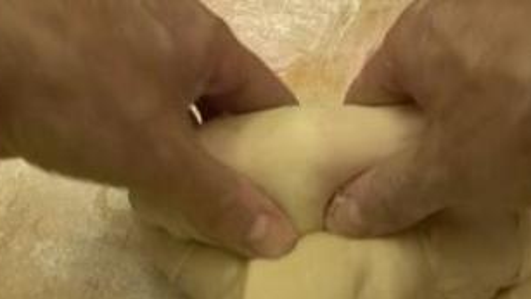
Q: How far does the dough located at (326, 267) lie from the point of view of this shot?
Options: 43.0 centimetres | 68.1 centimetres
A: 68.1 centimetres
